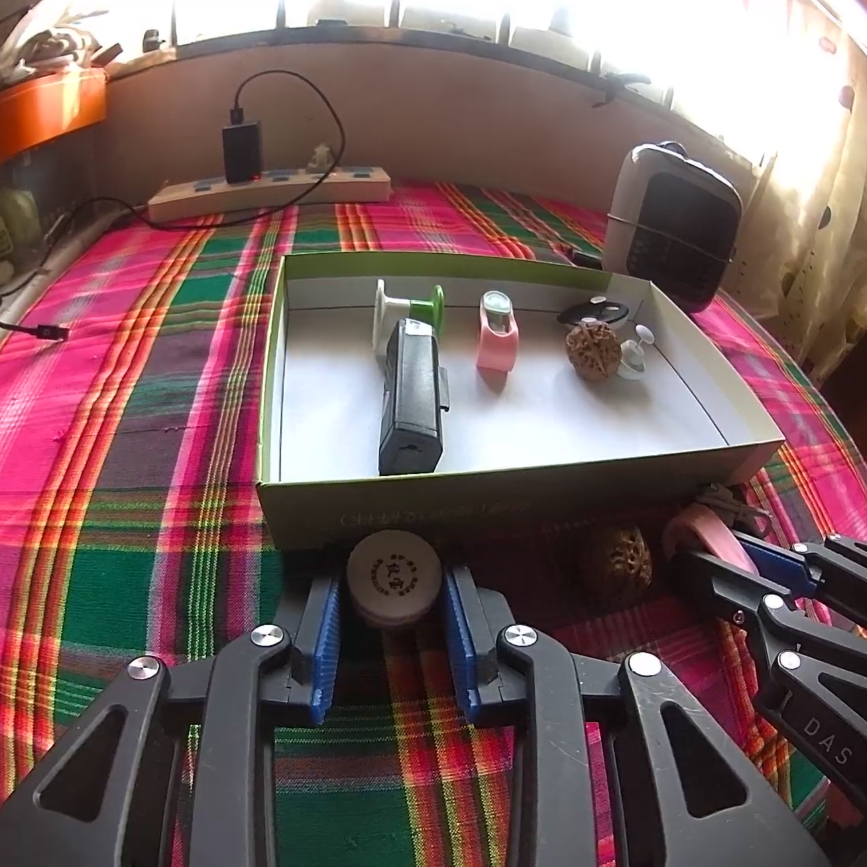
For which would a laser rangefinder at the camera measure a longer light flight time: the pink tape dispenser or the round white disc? The pink tape dispenser
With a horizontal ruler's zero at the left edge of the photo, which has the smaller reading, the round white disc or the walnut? The round white disc
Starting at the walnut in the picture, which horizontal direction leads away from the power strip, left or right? Right
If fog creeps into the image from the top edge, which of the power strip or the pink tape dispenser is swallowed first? The power strip
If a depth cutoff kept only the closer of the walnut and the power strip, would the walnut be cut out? No
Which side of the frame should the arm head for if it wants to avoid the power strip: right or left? Right
